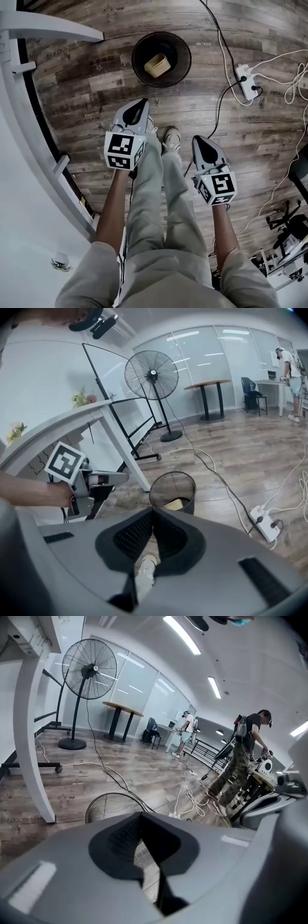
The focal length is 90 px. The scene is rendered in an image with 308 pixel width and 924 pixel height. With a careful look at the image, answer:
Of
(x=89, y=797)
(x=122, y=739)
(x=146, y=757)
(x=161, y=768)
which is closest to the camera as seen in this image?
(x=89, y=797)

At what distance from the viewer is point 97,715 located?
6.087 ft

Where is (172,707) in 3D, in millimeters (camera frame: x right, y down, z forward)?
(806, -2497, 3240)

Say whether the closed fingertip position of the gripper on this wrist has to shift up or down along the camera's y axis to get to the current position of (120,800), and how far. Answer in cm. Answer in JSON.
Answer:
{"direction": "down", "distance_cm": 9.6}

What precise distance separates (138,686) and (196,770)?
298.7 cm

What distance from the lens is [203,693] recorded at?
12.438 feet

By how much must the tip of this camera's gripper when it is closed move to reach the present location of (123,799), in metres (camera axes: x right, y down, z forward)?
(-0.132, 0.092, 0.290)

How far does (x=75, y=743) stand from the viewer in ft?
3.108

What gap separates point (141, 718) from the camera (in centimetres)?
273.8

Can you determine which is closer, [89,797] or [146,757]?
[89,797]

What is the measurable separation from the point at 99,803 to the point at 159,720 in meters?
3.569

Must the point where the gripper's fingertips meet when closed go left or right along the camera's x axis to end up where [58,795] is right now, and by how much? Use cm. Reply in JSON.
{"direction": "left", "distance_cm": 63.0}

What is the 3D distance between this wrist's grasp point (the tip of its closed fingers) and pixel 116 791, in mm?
693

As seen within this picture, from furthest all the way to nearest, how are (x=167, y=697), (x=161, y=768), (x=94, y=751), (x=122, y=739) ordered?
(x=167, y=697)
(x=122, y=739)
(x=161, y=768)
(x=94, y=751)

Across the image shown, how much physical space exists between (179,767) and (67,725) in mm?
2945

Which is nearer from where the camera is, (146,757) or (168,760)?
(146,757)

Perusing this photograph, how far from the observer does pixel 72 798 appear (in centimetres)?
45.8

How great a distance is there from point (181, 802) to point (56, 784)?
1.202 metres

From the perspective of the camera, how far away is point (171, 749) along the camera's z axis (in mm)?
4138

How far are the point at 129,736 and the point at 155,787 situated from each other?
7.905 feet

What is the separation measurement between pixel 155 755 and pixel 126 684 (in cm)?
211.0

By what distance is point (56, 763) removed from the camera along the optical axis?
48.1 centimetres

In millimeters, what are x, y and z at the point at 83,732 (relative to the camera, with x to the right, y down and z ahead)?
(-1532, -846, 1557)

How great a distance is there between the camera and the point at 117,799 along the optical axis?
1.292ft

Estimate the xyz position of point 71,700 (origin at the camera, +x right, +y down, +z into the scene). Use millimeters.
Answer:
(-1804, -1610, 1221)

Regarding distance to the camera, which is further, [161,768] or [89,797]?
[161,768]

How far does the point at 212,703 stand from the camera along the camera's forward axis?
377.8 centimetres
